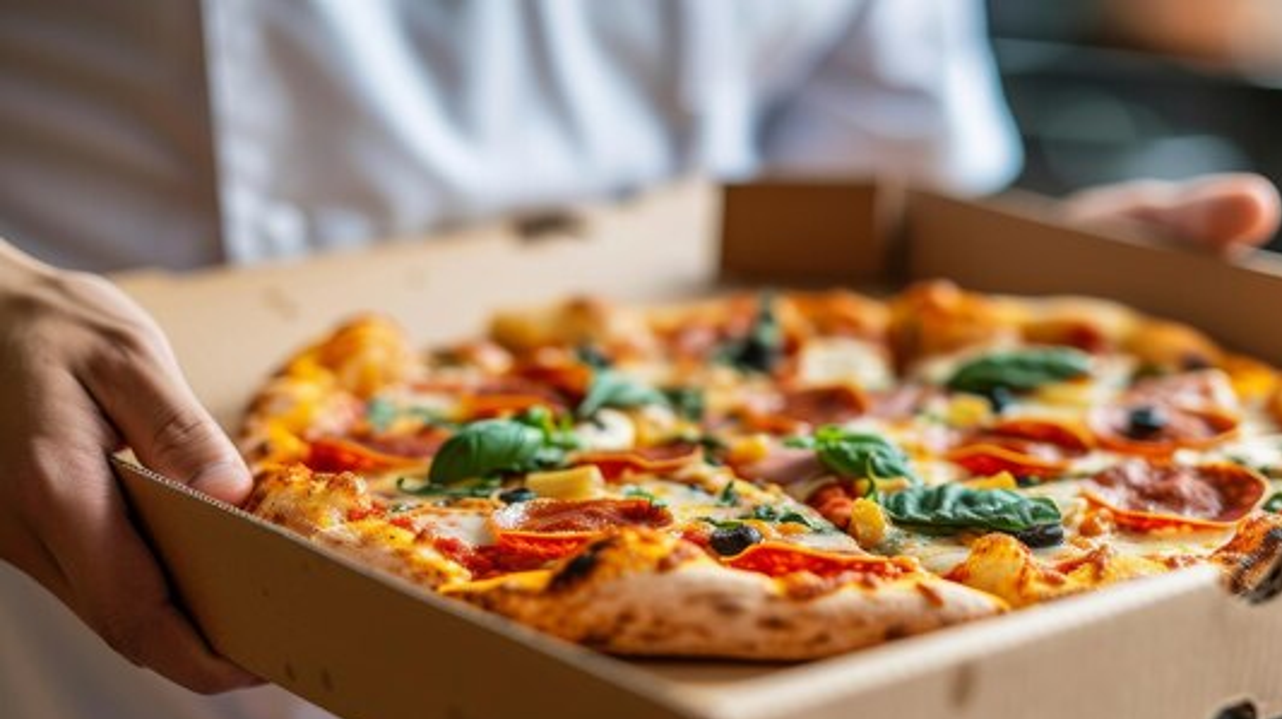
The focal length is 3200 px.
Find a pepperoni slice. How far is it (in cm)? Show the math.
Pixel: (552, 532)
Endpoints: (453, 556), (665, 508)
Size in the image = √((665 - 453)² + (556 - 508)²) = 217 px
Actual size ≈ 5.2 cm
Distance = focal length × actual size / size in the image = 3200 × 5.2 / 217 = 76.7 cm
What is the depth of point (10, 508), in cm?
76.5
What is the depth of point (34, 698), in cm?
90.0
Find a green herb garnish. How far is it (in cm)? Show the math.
Pixel: (968, 508)
Endpoints: (879, 503), (1059, 513)
Size in the image = √((1059 - 879)² + (513 - 503)²) = 180 px
Actual size ≈ 4.5 cm
Distance = focal length × actual size / size in the image = 3200 × 4.5 / 180 = 80.0 cm
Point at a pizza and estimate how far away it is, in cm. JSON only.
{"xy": [809, 465], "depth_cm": 84.3}
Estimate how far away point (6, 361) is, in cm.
76.1
